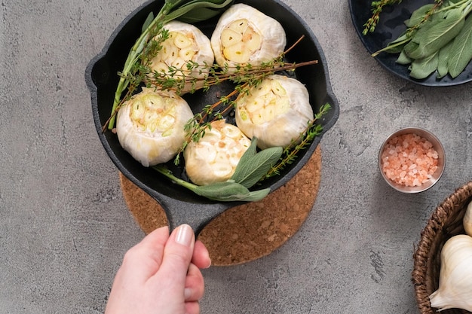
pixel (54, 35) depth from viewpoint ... 0.754 m
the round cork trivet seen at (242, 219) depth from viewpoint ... 0.720 m
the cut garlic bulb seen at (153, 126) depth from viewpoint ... 0.622 m
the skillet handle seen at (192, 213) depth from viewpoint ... 0.601 m
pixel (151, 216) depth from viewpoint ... 0.725 m
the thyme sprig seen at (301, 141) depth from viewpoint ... 0.627 m
